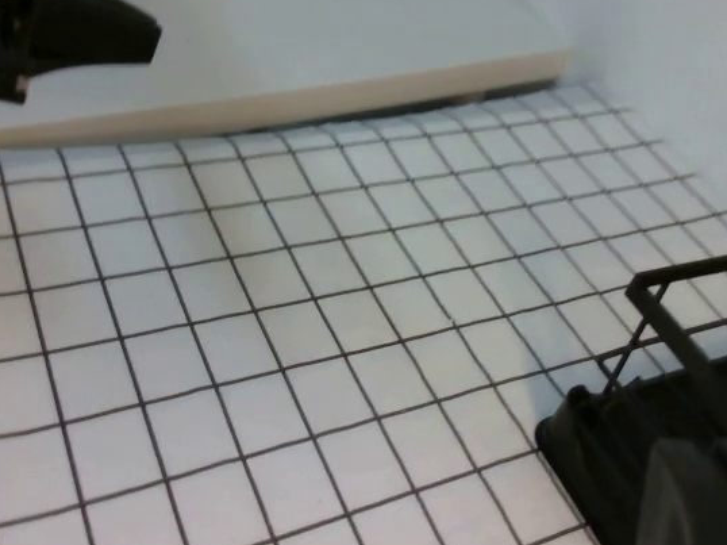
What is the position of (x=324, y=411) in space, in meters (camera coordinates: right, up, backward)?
(-0.023, -0.083, -0.485)

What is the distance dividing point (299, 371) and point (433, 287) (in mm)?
121

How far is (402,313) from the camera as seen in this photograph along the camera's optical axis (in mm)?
547

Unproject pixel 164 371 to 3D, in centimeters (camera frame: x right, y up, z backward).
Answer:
(-11.8, -5.8, -48.4)

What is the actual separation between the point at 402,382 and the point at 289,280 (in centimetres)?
10.6

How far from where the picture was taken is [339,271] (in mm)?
564

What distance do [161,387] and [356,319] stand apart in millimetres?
132

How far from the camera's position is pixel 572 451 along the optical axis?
1.509 feet

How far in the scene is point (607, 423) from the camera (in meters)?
0.464

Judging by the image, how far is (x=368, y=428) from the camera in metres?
0.483

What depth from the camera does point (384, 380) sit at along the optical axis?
507mm

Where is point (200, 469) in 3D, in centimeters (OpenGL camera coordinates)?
(-8.8, -10.7, -44.4)

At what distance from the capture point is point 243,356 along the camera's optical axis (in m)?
0.502

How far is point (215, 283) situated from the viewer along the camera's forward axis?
53.9cm

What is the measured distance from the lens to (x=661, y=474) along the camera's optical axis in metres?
0.107
